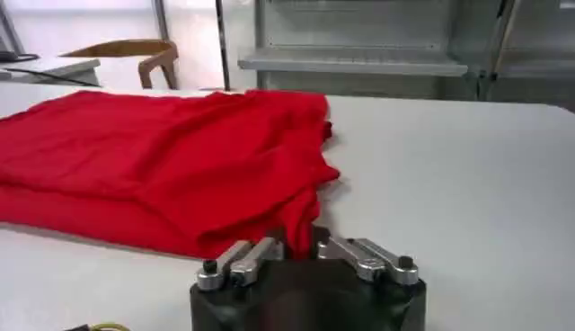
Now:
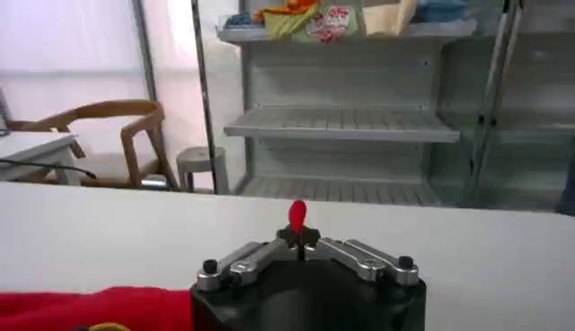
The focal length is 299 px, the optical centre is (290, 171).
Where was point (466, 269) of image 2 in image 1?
[453, 129]
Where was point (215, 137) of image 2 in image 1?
[230, 69]
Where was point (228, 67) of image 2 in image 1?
[243, 0]
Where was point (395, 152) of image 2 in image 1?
[404, 93]
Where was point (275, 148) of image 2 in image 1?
[286, 88]
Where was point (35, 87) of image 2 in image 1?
[48, 26]
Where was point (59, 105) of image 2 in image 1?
[73, 46]
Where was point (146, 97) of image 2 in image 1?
[160, 38]
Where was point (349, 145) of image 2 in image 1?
[358, 85]
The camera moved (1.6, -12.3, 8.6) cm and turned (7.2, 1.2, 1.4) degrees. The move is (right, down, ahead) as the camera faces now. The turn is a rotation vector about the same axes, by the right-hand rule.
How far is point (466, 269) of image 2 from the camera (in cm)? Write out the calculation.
Match in image 1: (453, 129)
Lens distortion: small
With the camera's turn undone = (453, 129) rotated by (-7.2, -1.2, -1.4) degrees = (443, 163)
Parallax in y = 163 - 269 = -106 px
Pixels from centre = 163 - 171 = -8 px
Depth = (focal length * move down - pixels from centre * move ahead) / parallax = (299 * (-12.3) - (-8) * 8.6) / (-106) = (-3677.7 - (-68.8)) / (-106) = -3608.9 / (-106) = 34.0 cm
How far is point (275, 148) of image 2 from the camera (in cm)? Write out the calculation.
Match in image 1: (286, 88)
Lens distortion: small
With the camera's turn undone = (286, 88) rotated by (-7.2, -1.2, -1.4) degrees = (278, 127)
Parallax in y = 127 - 148 = -21 px
Pixels from centre = 127 - 171 = -44 px
Depth = (focal length * move down - pixels from centre * move ahead) / parallax = (299 * (-12.3) - (-44) * 8.6) / (-21) = (-3677.7 - (-378.4)) / (-21) = -3299.3 / (-21) = 157.1 cm
